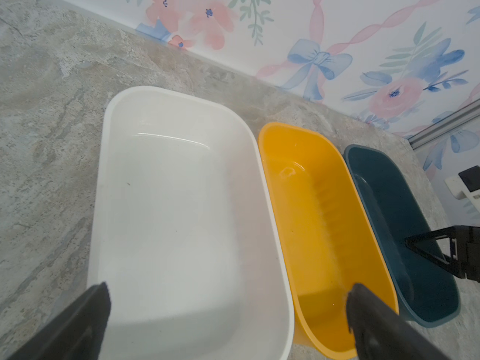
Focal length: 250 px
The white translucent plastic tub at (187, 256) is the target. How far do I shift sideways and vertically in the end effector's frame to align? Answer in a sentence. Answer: The sideways and vertical offset from the gripper's axis to the white translucent plastic tub at (187, 256) is 4 centimetres to the left and 11 centimetres down.
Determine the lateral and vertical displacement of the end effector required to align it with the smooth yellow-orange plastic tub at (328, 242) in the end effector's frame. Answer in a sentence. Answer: The gripper should go 15 centimetres to the right and 18 centimetres down.
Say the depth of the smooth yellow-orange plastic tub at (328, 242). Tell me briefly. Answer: Roughly 36 centimetres from the viewpoint.
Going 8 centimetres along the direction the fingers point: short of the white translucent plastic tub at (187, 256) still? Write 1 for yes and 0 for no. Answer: 1
